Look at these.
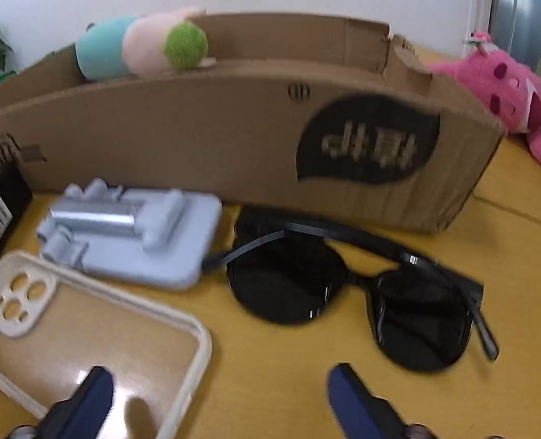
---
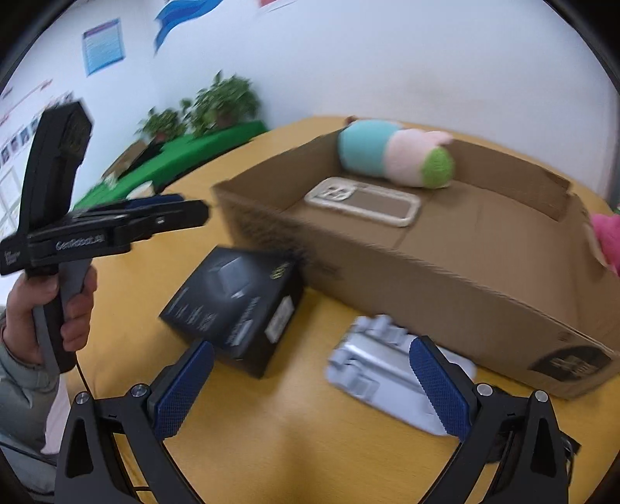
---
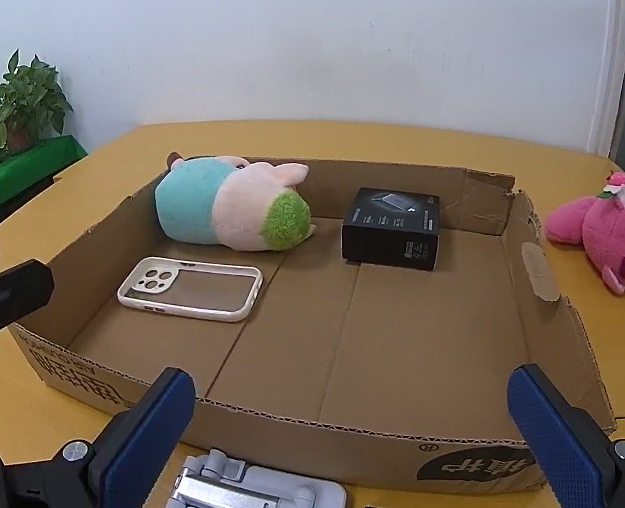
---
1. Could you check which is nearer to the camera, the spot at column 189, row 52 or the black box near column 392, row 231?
The black box near column 392, row 231
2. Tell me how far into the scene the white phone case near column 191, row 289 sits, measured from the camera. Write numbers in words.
Thirty-seven centimetres
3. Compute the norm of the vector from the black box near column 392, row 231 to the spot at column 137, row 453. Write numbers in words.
Thirty-three centimetres
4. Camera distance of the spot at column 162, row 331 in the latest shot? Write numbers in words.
Thirty-three centimetres
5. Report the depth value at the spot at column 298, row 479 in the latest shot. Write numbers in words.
Twenty-one centimetres
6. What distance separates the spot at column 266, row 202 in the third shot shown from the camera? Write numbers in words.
Thirty-eight centimetres
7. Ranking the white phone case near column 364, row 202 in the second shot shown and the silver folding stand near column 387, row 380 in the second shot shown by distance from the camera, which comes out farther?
The white phone case
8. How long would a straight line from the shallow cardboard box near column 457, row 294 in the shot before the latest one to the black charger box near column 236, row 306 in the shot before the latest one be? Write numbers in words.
Fifteen centimetres
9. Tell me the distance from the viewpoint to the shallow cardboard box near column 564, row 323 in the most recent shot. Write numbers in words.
Twenty-three centimetres
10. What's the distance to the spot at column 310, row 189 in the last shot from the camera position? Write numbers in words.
Forty-eight centimetres
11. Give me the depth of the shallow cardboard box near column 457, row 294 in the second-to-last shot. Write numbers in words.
Twelve centimetres
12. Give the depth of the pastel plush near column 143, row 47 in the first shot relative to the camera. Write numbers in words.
Thirty-two centimetres
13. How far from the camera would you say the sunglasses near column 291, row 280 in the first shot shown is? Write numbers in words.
Fifteen centimetres
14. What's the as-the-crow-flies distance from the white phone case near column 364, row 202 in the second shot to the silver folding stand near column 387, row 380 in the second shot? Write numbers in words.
Twenty-four centimetres
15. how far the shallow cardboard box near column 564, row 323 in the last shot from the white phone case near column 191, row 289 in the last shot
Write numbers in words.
Thirty-four centimetres
